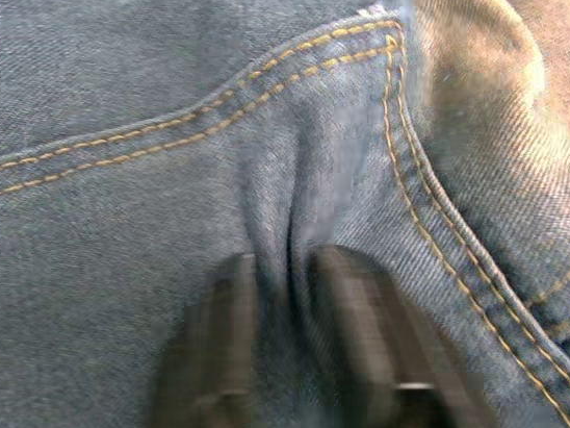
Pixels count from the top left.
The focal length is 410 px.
Is the spot at pixel (202, 337) located more distant from the camera compared to the spot at pixel (431, 179)?
no

Can you tell if the spot at pixel (223, 337) is closer to the camera than the spot at pixel (433, 273)?
yes

What's the z-distance of the spot at pixel (214, 65) from the camera?
approximately 104 mm

Does the spot at pixel (333, 73) lie beyond 64 mm of the camera?
yes

Tell me how far it is between the spot at pixel (431, 179) and the spot at pixel (223, 337).
approximately 62 mm

how far away is the spot at pixel (214, 65) from the spot at pixel (333, 73)
approximately 30 mm

